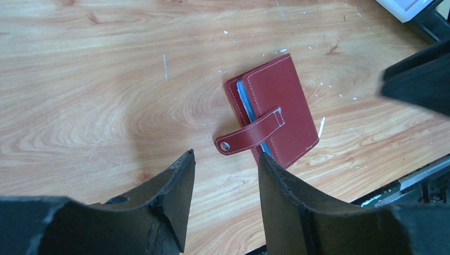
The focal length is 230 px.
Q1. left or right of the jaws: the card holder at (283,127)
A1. right

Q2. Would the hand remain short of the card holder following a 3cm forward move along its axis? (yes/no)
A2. yes

